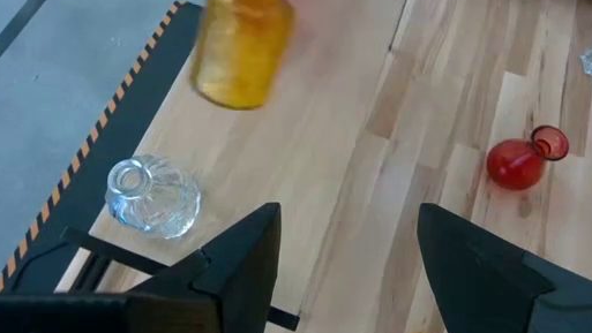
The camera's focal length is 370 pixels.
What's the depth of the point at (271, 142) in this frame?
roughly 363 mm

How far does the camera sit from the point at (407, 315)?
roughly 443 mm

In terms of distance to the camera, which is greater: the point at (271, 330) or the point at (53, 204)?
the point at (53, 204)

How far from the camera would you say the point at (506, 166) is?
roughly 453 mm

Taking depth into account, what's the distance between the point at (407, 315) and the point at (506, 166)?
roughly 221 mm

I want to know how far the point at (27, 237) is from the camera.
roughly 1328 mm

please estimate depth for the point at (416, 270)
roughly 459 mm

